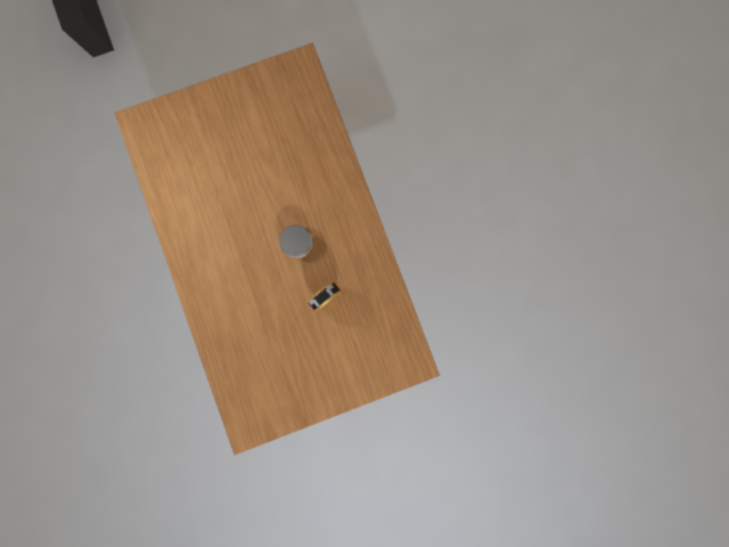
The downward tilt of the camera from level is 87°.
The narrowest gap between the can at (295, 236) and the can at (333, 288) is 10.1 cm.
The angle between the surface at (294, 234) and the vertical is 90°.
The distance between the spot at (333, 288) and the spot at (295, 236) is 17.3 cm.
